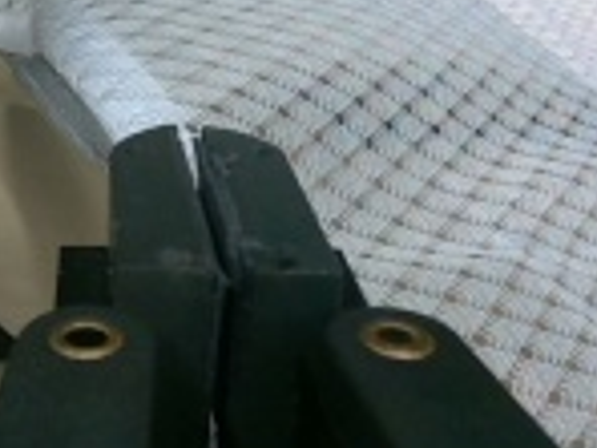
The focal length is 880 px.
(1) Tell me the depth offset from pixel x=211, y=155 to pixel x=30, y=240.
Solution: 0.050 m
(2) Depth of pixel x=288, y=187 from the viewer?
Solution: 0.094 m
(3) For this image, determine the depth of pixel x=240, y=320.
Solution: 0.081 m
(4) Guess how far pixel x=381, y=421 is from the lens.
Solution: 0.066 m
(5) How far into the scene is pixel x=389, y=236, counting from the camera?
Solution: 0.201 m
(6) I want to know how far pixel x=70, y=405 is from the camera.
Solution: 0.063 m
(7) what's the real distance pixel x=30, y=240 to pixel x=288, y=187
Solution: 0.075 m
